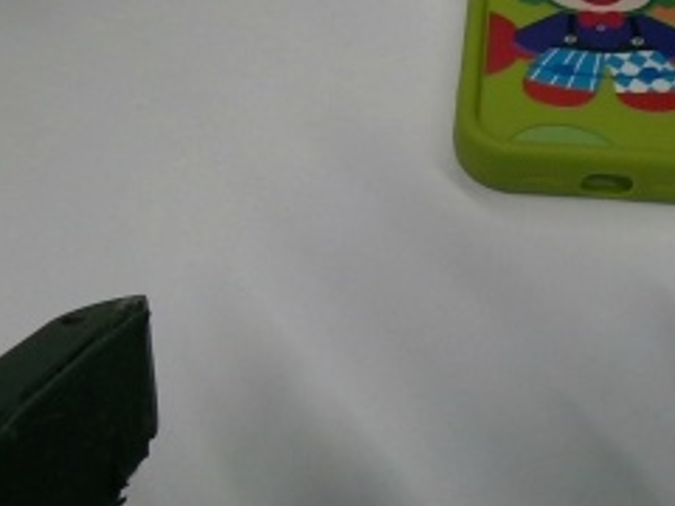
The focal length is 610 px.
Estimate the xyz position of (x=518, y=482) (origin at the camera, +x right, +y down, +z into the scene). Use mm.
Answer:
(35, 44, 114)

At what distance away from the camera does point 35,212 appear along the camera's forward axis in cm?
17.4

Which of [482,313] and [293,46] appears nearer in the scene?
[482,313]

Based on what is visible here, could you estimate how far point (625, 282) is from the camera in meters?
0.134

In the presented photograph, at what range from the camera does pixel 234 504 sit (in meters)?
0.121

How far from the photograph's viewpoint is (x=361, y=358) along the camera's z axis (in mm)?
134

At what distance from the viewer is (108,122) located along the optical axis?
19.0cm

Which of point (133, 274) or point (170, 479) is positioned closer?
point (170, 479)

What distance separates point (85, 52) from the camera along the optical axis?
21.2 centimetres

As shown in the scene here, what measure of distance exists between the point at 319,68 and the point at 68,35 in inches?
3.63

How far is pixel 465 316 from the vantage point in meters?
0.136

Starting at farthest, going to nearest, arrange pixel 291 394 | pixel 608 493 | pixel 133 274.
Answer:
pixel 133 274 > pixel 291 394 > pixel 608 493

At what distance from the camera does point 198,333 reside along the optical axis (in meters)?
0.145

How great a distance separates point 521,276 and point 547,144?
33mm

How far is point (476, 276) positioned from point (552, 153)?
0.035m

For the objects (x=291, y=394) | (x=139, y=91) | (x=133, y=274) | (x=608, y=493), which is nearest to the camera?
(x=608, y=493)

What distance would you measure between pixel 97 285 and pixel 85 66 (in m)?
0.088

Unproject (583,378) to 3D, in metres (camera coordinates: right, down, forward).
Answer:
(0.052, 0.026, 0.123)

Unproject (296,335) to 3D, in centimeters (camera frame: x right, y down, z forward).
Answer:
(-0.9, 1.9, 14.0)

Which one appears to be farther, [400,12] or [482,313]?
[400,12]

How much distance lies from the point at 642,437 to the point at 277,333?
0.080 metres

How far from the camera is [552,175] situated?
146 mm

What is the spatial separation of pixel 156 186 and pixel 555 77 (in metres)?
0.112
